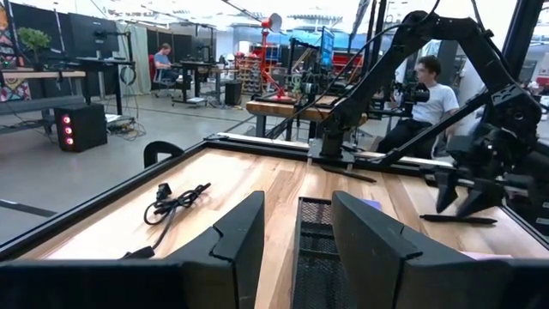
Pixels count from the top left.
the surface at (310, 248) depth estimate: 41 centimetres
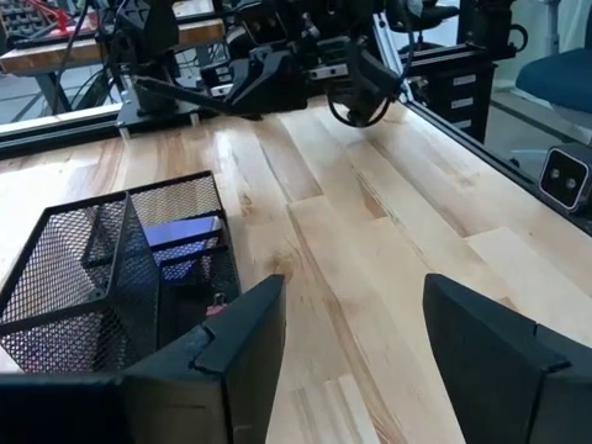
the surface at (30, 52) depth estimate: 144 centimetres
